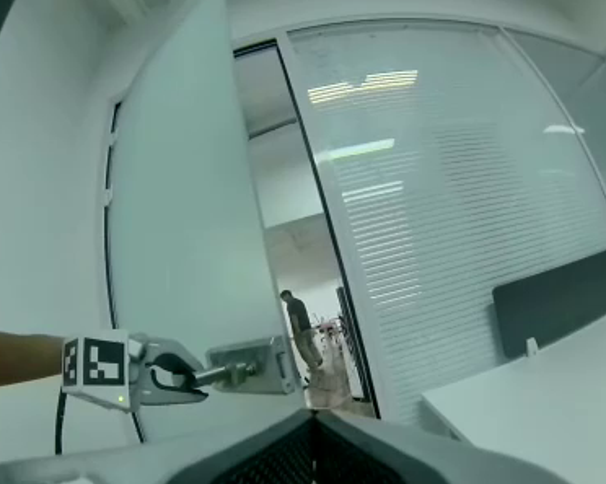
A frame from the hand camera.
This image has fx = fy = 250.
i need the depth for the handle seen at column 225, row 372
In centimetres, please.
32 cm

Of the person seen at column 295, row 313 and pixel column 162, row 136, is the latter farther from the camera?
yes

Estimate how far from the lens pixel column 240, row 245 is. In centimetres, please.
74 cm

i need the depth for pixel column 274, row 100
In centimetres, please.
239 cm

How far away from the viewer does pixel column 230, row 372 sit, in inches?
13 in

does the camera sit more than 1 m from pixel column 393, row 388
no

